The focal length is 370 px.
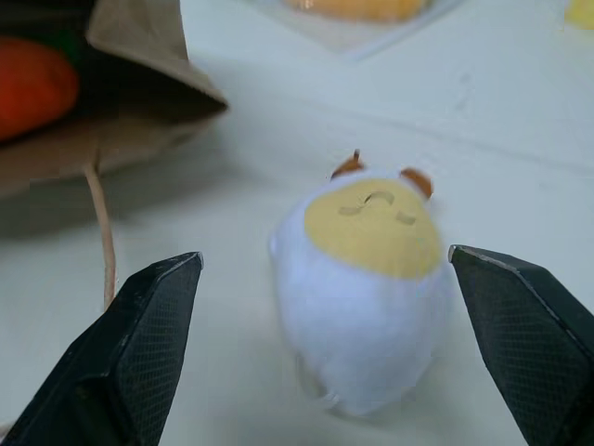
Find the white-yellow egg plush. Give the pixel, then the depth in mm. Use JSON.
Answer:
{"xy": [367, 280], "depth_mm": 113}

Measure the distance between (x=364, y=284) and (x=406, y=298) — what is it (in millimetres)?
14

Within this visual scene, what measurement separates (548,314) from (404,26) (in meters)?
0.384

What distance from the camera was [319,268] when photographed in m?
0.121

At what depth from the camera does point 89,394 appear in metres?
0.057

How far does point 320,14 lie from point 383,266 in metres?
0.328

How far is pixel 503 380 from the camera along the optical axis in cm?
7.8

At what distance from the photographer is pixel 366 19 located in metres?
0.361

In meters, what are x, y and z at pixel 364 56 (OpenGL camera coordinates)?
(0.064, 0.150, -0.327)

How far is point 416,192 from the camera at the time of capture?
0.528 feet

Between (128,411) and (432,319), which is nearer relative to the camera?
(128,411)

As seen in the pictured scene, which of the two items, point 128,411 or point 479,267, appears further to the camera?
point 479,267

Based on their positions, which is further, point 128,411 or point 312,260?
point 312,260

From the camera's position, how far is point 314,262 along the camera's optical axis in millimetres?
124

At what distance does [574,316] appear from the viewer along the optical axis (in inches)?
2.47

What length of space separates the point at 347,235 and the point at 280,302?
0.033m

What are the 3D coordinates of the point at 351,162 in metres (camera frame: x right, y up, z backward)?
(0.032, 0.033, -0.199)

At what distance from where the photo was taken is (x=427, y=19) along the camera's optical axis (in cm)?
38.6
